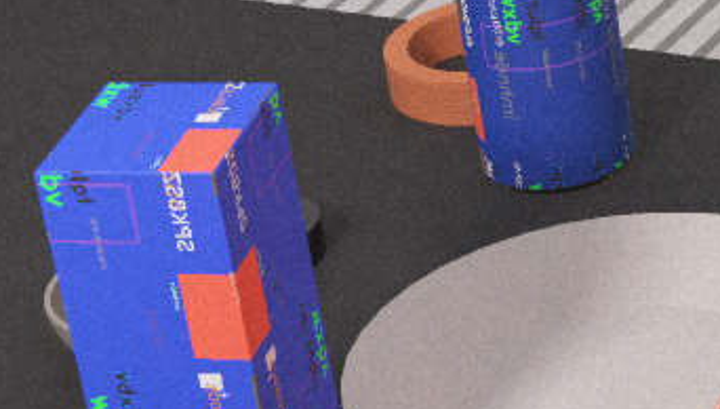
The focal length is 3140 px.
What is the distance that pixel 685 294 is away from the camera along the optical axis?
53.97 inches

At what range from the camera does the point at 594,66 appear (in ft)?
4.784

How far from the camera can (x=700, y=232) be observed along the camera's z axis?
4.564ft

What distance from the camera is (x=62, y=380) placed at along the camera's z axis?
4.601ft

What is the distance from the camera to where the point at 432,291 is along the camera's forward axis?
1380 mm

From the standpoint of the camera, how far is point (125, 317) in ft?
3.843
